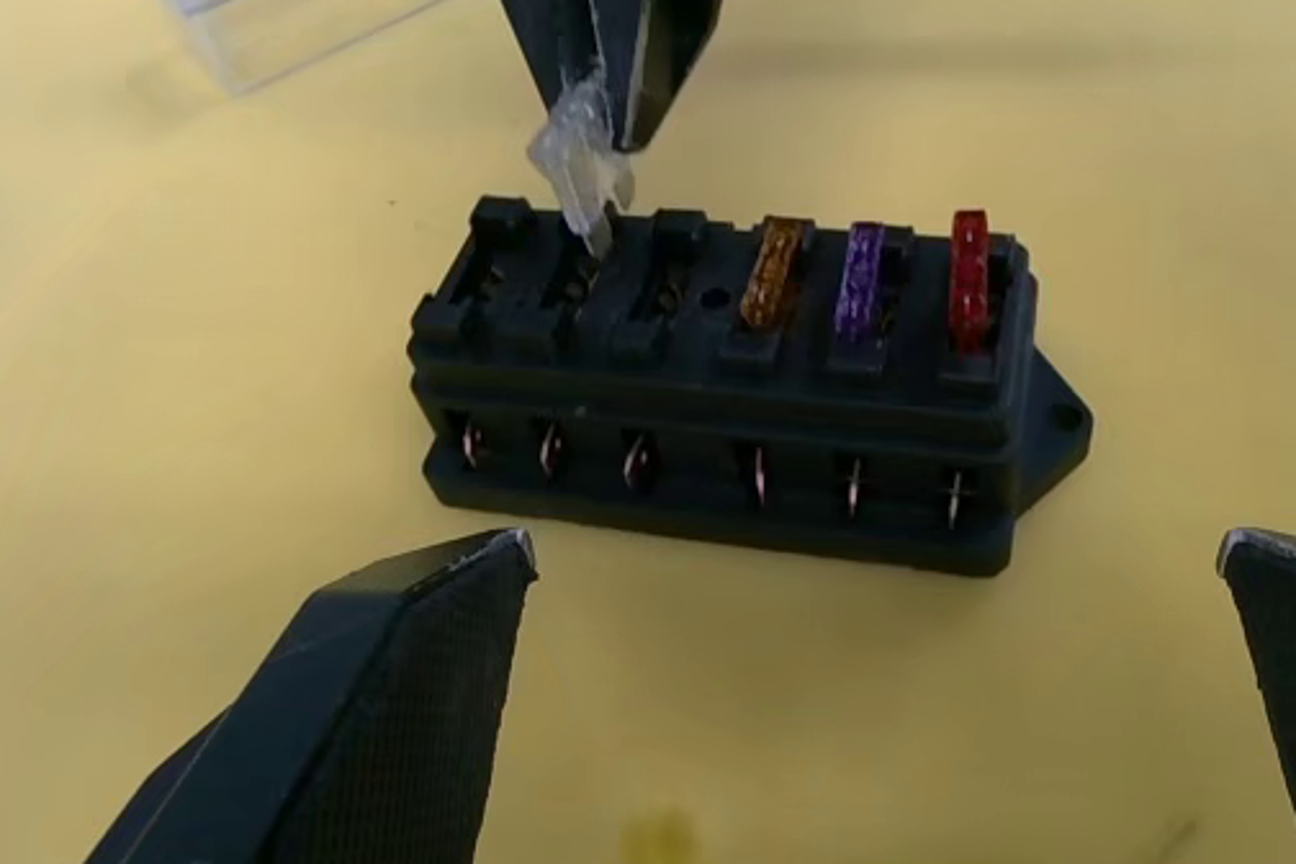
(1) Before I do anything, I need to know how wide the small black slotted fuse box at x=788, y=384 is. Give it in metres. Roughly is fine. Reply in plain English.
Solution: The width of the small black slotted fuse box at x=788, y=384 is 0.05 meters.
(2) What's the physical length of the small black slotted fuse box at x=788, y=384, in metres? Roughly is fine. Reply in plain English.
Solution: The physical length of the small black slotted fuse box at x=788, y=384 comes to roughly 0.10 meters.
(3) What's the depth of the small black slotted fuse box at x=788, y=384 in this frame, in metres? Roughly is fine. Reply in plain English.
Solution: The distance from the camera to the small black slotted fuse box at x=788, y=384 is 0.14 meters.
